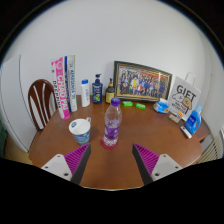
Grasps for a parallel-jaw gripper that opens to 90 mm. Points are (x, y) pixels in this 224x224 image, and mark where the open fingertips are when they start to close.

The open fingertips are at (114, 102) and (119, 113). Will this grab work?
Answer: Yes

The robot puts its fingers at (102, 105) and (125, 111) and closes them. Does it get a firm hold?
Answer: Yes

